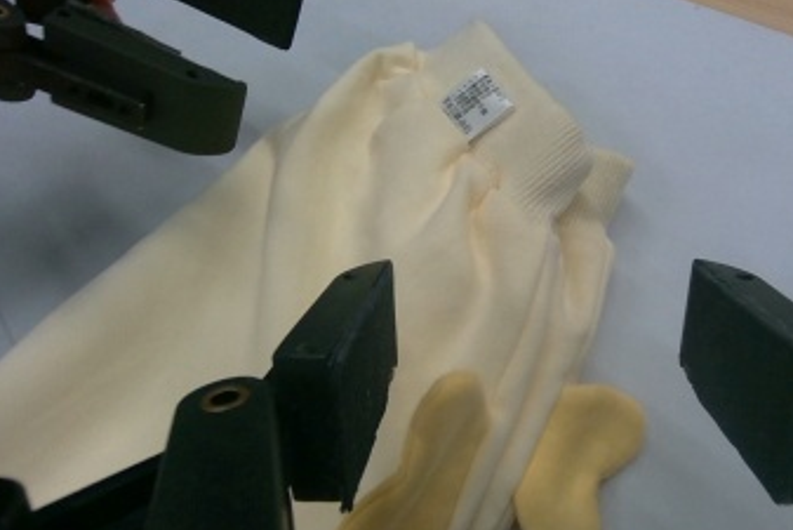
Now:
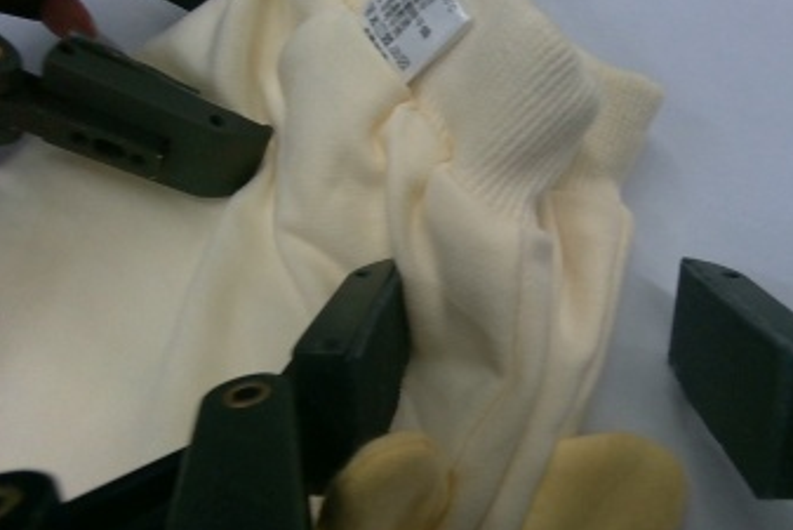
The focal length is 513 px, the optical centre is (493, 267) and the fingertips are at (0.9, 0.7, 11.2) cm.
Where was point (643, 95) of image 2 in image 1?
[619, 167]
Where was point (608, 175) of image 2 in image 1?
[596, 218]
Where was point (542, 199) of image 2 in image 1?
[556, 221]
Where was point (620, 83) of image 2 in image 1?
[604, 158]
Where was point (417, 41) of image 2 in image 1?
[478, 116]
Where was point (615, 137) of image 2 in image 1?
[601, 193]
